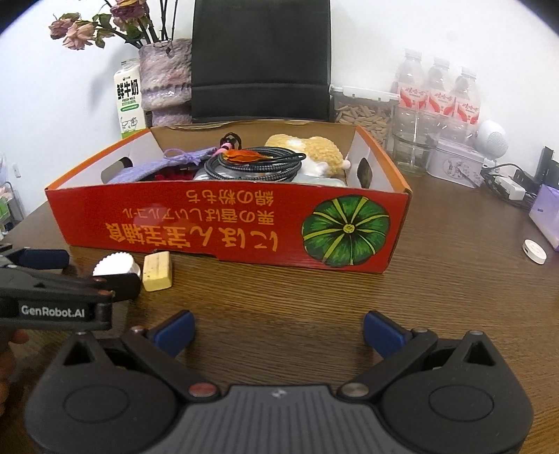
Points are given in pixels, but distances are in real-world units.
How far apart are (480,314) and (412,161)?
30.1 centimetres

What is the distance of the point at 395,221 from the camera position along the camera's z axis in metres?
0.164

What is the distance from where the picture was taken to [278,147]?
10.28 inches

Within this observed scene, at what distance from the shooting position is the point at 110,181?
0.859 feet

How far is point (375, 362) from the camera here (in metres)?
0.138

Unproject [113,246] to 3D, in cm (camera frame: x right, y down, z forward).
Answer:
(-15.8, -0.6, 21.1)

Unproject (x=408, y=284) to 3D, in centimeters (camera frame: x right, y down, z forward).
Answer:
(10.3, 2.6, 18.9)

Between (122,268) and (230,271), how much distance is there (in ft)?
0.287

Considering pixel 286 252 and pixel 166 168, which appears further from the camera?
pixel 166 168

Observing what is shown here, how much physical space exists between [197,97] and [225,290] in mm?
417

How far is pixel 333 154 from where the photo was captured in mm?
304

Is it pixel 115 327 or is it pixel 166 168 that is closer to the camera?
pixel 115 327

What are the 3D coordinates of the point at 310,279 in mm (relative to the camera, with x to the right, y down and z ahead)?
(23, 20, 194)

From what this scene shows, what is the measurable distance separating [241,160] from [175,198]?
0.226 feet

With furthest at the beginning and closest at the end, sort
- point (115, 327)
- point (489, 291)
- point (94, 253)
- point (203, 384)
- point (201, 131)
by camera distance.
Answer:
point (201, 131)
point (94, 253)
point (489, 291)
point (115, 327)
point (203, 384)

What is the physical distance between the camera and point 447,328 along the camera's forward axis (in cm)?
15.3

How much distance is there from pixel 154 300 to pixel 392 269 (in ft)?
0.620

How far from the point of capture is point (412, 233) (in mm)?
246

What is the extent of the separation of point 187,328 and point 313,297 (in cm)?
9.1

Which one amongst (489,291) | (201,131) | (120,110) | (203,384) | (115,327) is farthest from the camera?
(120,110)

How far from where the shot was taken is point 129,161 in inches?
12.27

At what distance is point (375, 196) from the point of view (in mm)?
154
